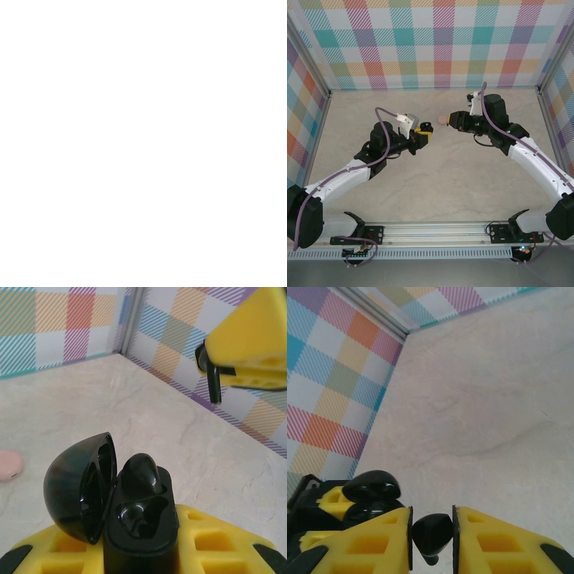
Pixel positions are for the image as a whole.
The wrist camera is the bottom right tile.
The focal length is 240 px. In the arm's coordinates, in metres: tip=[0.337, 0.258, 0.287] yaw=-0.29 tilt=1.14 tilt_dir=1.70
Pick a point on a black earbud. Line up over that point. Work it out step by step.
Black earbud: at (432, 535)
Spot straight below the gripper: (432, 520)
Error right in the picture ≈ 0.001 m
Error up in the picture ≈ -0.006 m
Picture right, in the arm's axes = (cos(yaw), sin(yaw)) = (cos(-0.29), sin(-0.29)) = (0.958, -0.286)
Picture up, in the arm's axes = (-sin(yaw), cos(yaw)) = (0.286, 0.958)
Move = error right × picture right + error up × picture up = 0.001 × (0.958, -0.286) + (-0.006) × (0.286, 0.958) = (-0.001, -0.006) m
Goal = tip + move = (0.337, 0.258) + (-0.001, -0.006) = (0.336, 0.252) m
Distance to move = √((-0.001)² + (-0.006)²) = 0.006 m
Lined up before the move (within 0.02 m)? 0.006 < 0.02, so yes
